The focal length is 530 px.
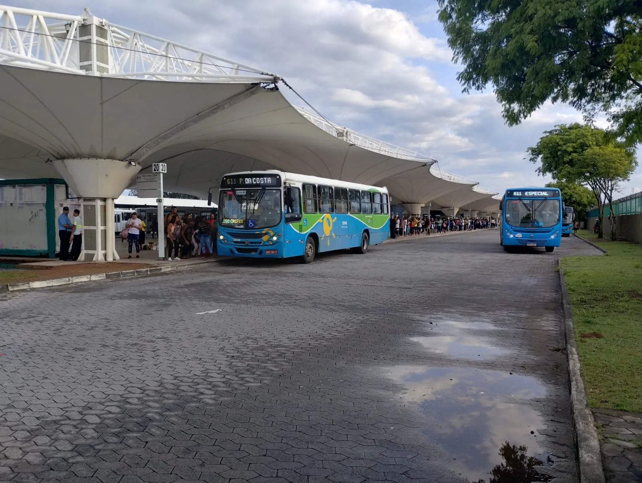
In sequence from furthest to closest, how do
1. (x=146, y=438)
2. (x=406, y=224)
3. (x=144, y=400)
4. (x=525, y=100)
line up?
(x=406, y=224) → (x=525, y=100) → (x=144, y=400) → (x=146, y=438)

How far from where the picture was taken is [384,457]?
3533 millimetres

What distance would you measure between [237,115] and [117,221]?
32.9 meters

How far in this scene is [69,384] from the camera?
4.99m

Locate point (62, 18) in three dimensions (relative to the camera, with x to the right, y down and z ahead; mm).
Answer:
(-7860, -6797, 16234)

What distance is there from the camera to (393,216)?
44219 mm

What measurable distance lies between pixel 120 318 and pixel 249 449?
209 inches

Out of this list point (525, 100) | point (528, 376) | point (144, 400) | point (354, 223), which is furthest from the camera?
point (354, 223)

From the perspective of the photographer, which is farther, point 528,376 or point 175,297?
point 175,297

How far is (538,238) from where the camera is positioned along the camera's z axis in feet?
76.3

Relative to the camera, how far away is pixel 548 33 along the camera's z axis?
8.03 m

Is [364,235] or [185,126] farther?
[364,235]

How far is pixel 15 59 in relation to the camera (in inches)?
609

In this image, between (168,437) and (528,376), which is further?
(528,376)

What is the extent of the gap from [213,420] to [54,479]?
121 centimetres

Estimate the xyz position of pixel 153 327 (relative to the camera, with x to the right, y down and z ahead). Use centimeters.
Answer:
(-239, 122, 761)

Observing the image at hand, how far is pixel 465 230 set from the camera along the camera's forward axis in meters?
75.1

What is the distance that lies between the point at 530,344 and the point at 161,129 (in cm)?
1518

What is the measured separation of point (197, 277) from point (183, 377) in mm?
9174

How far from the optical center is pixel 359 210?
898 inches

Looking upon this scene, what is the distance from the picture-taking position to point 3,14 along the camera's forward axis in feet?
47.9

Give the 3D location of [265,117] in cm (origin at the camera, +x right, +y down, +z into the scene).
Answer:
(-222, -496, 2128)

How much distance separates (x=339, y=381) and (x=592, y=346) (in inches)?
123
